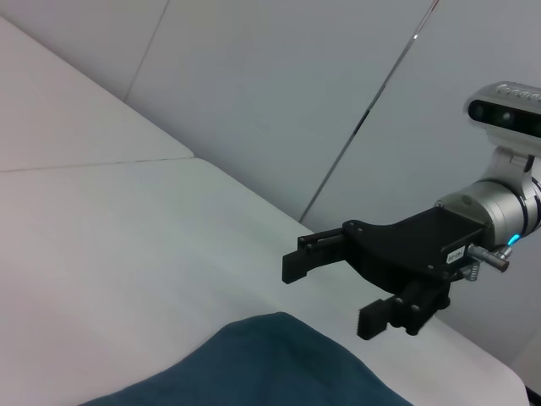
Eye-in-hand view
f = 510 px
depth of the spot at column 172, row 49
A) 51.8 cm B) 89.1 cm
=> B) 89.1 cm
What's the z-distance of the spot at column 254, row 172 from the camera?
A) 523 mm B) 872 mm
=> B) 872 mm
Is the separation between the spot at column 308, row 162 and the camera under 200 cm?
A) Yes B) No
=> A) Yes
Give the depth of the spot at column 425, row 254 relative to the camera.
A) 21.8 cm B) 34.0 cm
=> B) 34.0 cm
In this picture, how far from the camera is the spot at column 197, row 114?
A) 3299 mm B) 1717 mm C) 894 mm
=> C) 894 mm
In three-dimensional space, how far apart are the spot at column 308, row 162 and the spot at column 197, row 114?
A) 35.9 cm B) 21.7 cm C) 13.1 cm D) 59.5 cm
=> B) 21.7 cm
